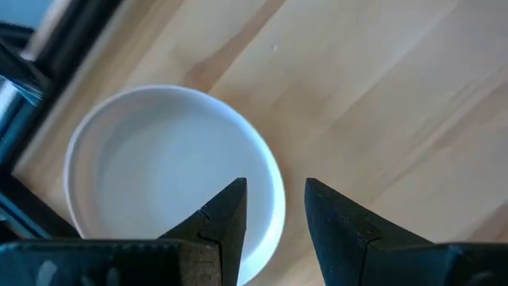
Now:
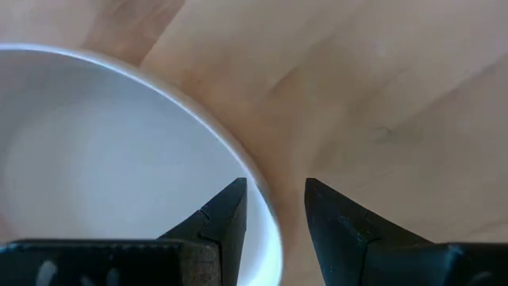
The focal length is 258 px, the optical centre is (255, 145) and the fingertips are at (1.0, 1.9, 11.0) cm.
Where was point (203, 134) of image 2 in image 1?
[247, 144]
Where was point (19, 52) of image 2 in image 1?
[147, 91]
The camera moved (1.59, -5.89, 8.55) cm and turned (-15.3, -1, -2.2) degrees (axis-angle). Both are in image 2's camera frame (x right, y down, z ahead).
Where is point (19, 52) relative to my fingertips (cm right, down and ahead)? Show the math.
In image 1: (147, 91)
Lens distortion: small
With the camera's turn undone = (147, 91) rotated by (15.3, 1, 2.2) degrees = (145, 9)
Shift in x = 145 - 19 = 126 px
Pixels from centre = 145 - 255 = -110 px
Depth = (focal length · move right - pixels from centre · move ahead) / shift = (258 · 1.59 - (-110) · 8.55) / 126 = (410.22 - (-940.5)) / 126 = 1350.72 / 126 = 10.7 cm
Right of the camera = (x - centre x) · depth / focal length = (19 - 255) · 10.7 / 258 = -9.8 cm
Down from the camera = (y - centre y) · depth / focal length = (52 - 145) · 10.7 / 258 = -3.9 cm
From the fingertips = (right, down, depth) - fingertips = (-9.8, -3.9, 10.7) - (1.0, 1.9, 11.0) = (-10.8, -5.8, -0.3) cm
If I closed now, would that point be between the fingertips? no
